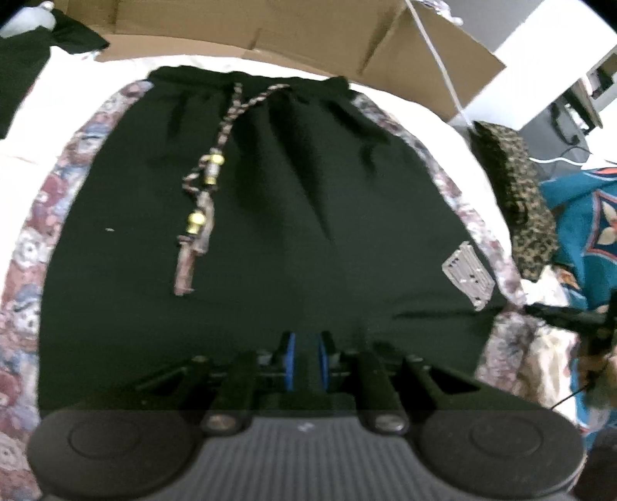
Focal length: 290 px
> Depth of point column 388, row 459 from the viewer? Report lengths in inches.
1.9 inches
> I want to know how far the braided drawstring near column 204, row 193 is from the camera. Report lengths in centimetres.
23.4 centimetres
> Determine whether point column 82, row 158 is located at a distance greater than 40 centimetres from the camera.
no
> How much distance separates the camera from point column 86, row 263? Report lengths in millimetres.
179 millimetres
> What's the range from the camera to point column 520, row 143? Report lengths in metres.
0.477 metres
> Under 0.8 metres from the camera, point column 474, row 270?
yes
